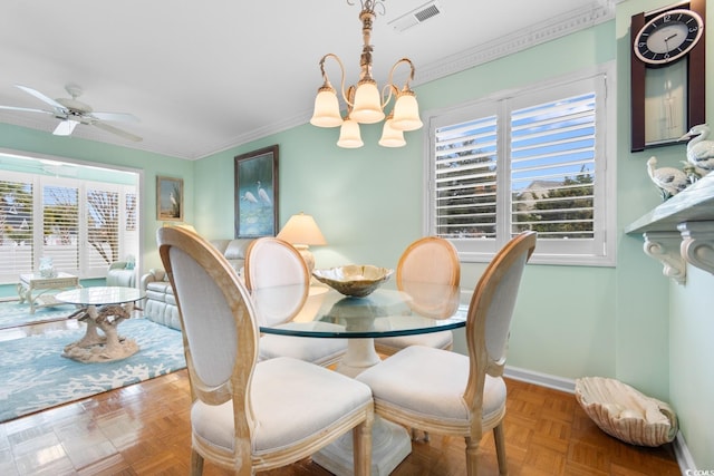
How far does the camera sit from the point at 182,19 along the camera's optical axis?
2193 mm

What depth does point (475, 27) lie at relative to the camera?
2.28 metres

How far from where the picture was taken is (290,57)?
8.70 feet

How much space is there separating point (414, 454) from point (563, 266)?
62.1 inches

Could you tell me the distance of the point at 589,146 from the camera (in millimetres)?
2113

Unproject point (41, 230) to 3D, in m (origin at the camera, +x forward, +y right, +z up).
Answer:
(5.43, -5.36, 0.13)

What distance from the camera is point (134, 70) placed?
2857 mm

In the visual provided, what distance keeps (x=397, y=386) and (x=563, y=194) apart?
187cm

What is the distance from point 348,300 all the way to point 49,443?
1.67 m

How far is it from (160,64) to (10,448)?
110 inches

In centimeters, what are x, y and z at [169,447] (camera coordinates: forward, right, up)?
(158, -93, -104)

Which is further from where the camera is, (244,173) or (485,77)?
(244,173)

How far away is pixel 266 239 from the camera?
7.13 feet

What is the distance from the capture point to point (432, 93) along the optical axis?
2.82 m

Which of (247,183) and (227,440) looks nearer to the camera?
(227,440)

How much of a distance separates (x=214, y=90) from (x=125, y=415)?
2888 millimetres

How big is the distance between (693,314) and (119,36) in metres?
3.82

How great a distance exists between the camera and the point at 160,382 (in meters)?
2.34

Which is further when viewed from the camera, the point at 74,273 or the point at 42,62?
the point at 74,273

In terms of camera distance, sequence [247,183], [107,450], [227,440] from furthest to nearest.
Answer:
1. [247,183]
2. [107,450]
3. [227,440]

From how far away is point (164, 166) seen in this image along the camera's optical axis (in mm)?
5238

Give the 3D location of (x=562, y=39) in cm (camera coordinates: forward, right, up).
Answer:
(221, 142, 137)

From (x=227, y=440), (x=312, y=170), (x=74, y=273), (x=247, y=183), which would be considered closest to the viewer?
(x=227, y=440)
